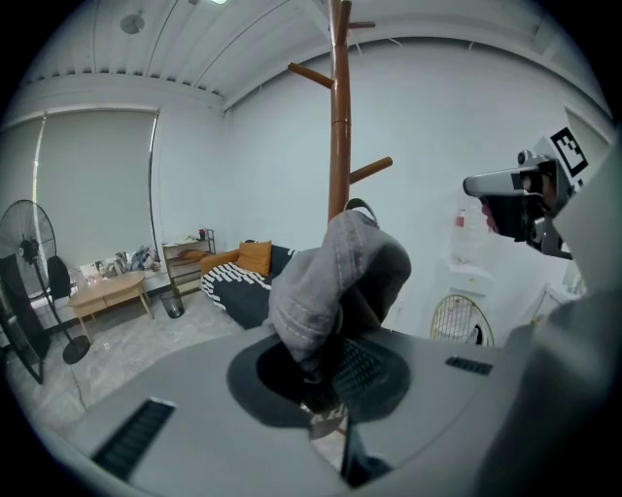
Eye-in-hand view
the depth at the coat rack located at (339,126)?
18.3 centimetres
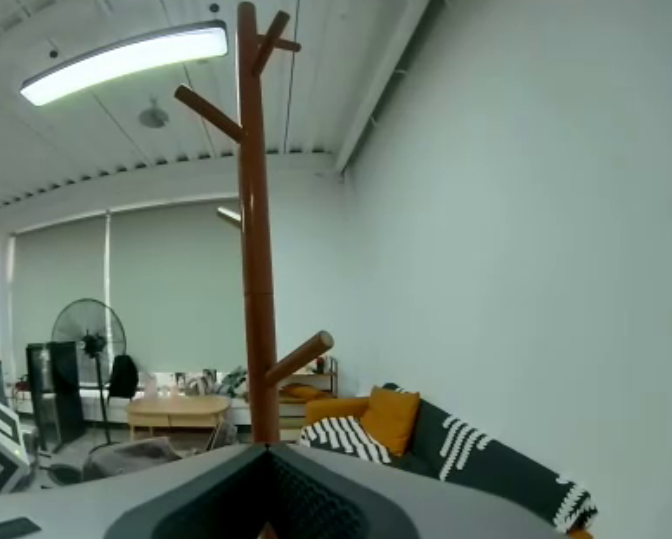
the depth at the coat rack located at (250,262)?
26.7 centimetres
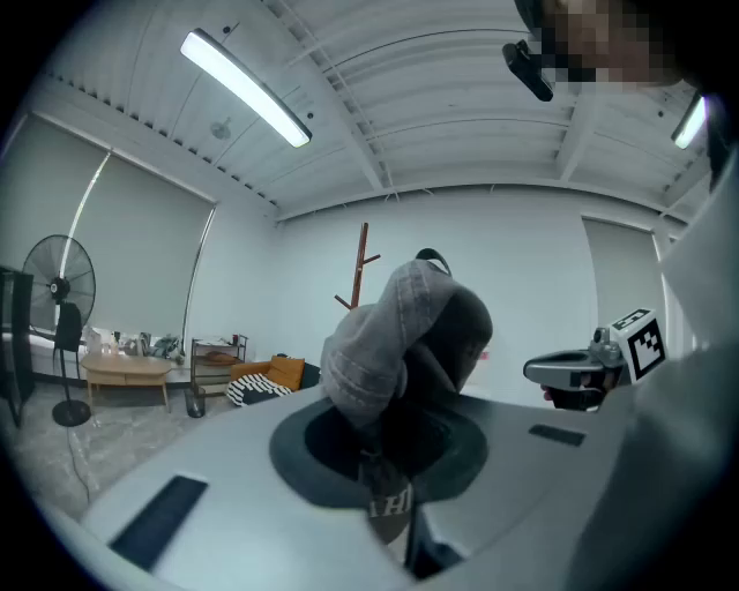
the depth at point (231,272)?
202.8 centimetres
